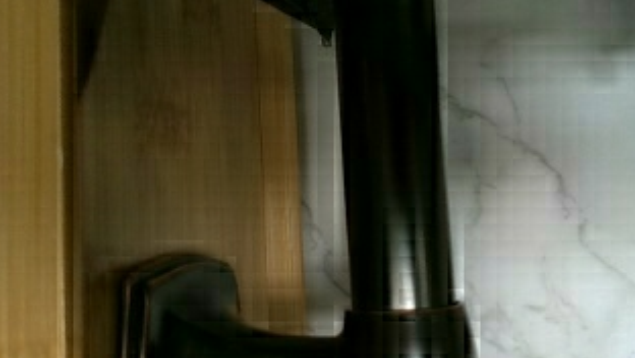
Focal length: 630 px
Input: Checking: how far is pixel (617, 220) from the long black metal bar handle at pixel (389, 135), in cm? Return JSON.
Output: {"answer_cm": 10.9}
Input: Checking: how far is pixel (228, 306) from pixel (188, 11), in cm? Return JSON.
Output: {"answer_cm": 7.0}
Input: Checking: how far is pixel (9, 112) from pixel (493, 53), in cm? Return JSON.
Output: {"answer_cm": 15.6}
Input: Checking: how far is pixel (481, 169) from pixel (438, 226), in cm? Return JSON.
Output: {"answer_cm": 8.9}
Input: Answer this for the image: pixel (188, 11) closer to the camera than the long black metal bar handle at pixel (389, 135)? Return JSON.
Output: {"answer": false}
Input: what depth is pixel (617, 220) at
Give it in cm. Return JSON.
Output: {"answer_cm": 19.3}
